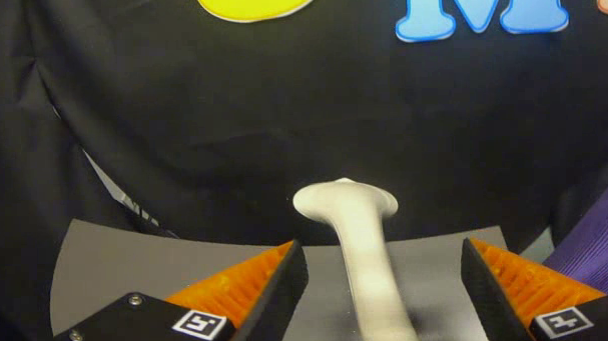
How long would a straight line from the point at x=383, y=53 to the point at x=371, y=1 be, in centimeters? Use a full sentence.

Taking depth into account, the point at x=383, y=53 and the point at x=371, y=1 are 12.8 centimeters apart.

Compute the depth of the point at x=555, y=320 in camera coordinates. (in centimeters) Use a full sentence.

The range from the camera to the point at x=555, y=320 is 6.4 centimeters.

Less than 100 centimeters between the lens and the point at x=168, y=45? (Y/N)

Y

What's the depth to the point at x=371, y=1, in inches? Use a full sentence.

The z-distance from the camera to the point at x=371, y=1 is 21.4 inches.

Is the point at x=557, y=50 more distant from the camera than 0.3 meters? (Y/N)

Y

